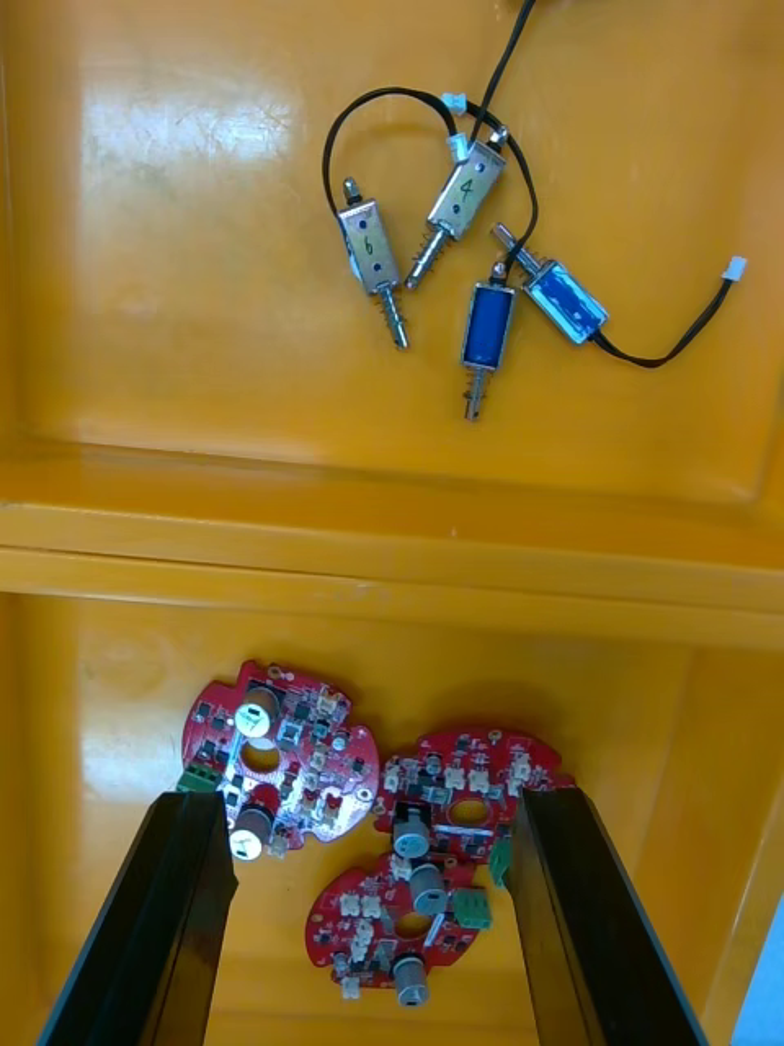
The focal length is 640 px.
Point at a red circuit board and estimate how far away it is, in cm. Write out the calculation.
Pixel: (325, 775)
Edges: (232, 685), (341, 834)
Size in the image = sqrt((341 - 232)^2 + (834 - 685)^2) = 185 px
Real size ≈ 8.9 cm
Distance from the camera = focal length * real size / size in the image = 640 * 8.9 / 185 = 30.8 cm
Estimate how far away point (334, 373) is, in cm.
25.1
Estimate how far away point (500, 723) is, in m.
0.294
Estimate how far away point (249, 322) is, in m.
0.245
